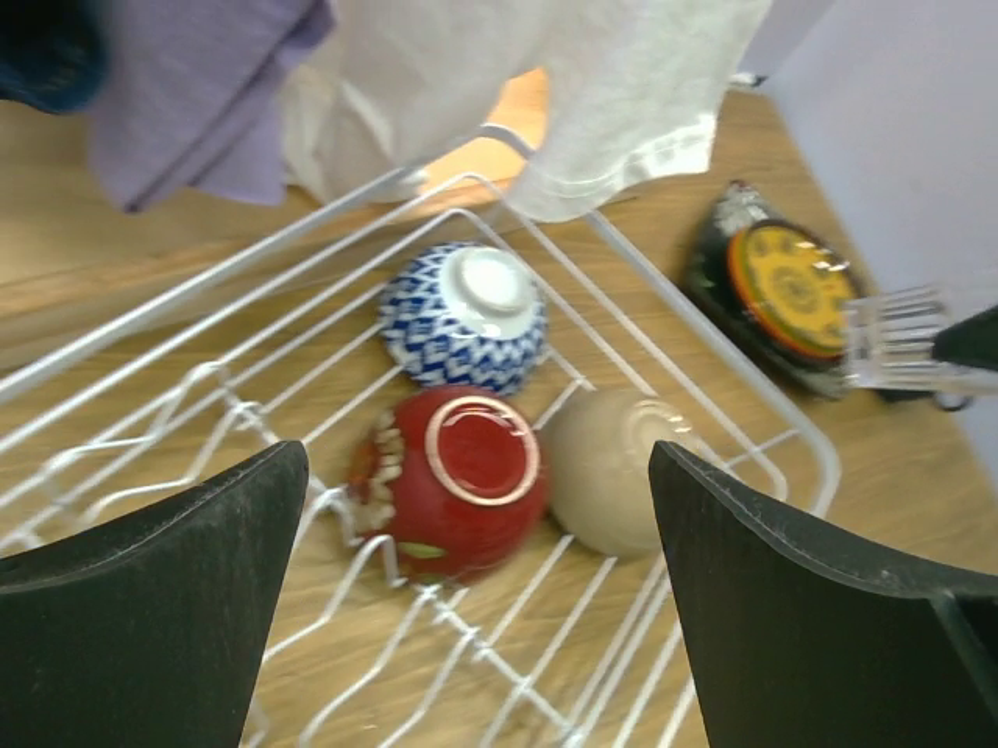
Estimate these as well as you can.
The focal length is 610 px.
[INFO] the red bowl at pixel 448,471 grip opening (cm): 9.7
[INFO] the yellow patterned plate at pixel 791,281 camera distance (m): 0.588
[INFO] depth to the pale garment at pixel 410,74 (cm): 29.8
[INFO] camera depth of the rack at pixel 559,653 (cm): 36.8
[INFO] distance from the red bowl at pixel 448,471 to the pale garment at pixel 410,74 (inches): 7.7
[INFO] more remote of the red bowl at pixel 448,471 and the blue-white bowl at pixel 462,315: blue-white bowl
